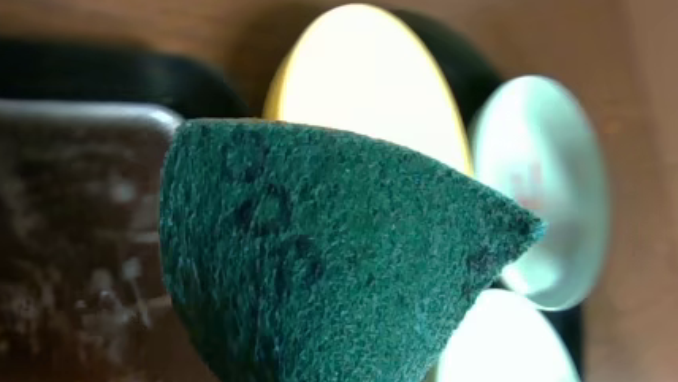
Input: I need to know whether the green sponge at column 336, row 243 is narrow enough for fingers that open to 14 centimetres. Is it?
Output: Yes
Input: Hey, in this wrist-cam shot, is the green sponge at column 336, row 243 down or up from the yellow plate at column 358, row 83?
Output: down
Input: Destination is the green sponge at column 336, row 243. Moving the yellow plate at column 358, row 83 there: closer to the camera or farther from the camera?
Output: closer
